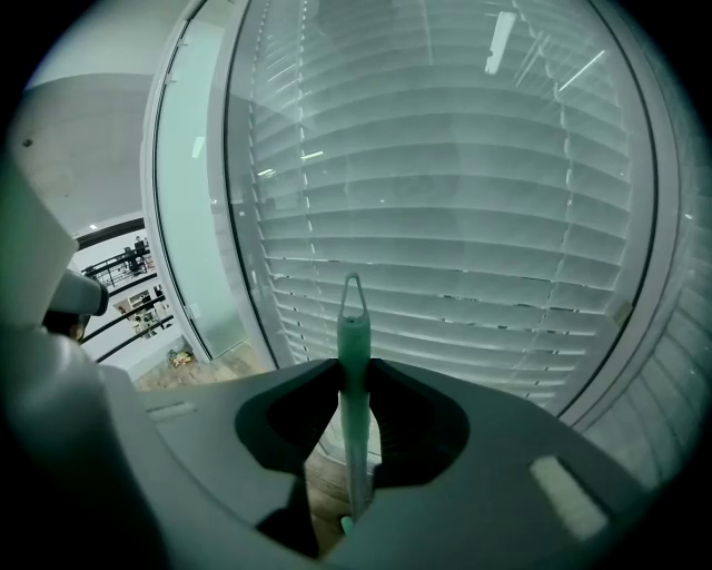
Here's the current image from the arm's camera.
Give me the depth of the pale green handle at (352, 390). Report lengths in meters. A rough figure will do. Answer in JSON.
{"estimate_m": 0.10}
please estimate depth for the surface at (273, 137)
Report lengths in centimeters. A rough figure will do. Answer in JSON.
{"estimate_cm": 13}
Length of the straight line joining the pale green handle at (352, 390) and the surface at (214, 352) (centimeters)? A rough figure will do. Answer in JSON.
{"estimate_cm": 126}
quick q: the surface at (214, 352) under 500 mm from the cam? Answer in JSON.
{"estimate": false}
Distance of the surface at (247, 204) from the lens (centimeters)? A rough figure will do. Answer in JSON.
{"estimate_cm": 16}
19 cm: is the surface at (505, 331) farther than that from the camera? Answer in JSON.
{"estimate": false}
